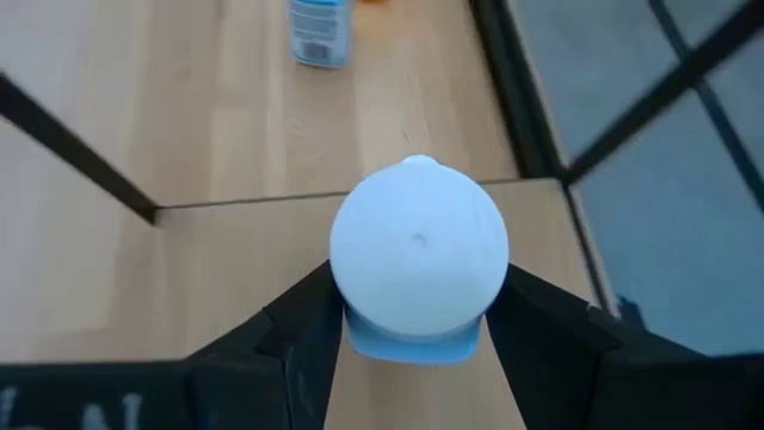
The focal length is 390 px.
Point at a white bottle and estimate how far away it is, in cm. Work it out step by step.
Position in the image: (316, 43)
Edges: (291, 34), (350, 34)
Size in the image = 350 − 291 = 59 px
Actual size ≈ 3.8 cm
Distance = focal length × actual size ÷ size in the image = 390 × 3.8 ÷ 59 = 25.1 cm
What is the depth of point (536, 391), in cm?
8.0
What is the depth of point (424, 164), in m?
0.090
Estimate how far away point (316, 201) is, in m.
0.184
